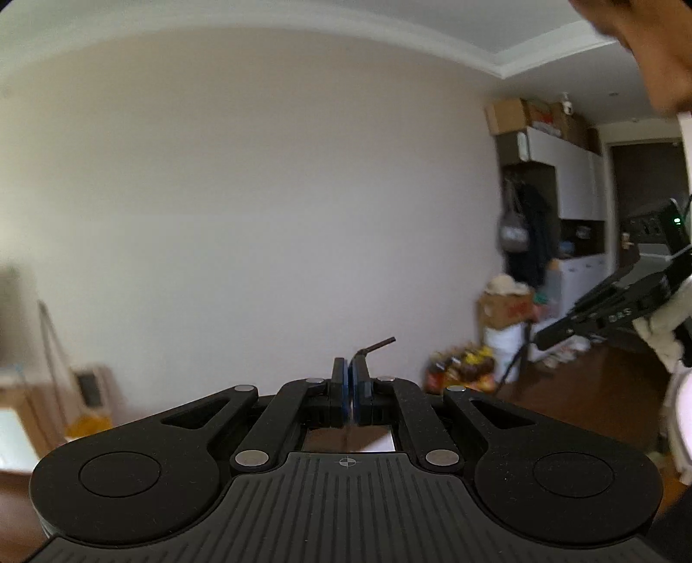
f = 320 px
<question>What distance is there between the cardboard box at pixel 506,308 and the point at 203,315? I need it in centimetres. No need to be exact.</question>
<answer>188 cm or so.</answer>
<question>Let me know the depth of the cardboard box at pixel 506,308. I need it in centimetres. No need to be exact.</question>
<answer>Its depth is about 201 cm.</answer>
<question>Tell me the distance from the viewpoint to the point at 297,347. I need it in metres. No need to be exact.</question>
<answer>1.79 m.</answer>
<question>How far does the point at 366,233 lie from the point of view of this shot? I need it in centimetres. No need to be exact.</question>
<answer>It's about 187 cm away.</answer>
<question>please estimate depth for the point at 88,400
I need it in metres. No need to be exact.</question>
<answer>Roughly 1.30 m.</answer>
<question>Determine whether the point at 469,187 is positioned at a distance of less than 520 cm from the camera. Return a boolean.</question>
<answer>True</answer>
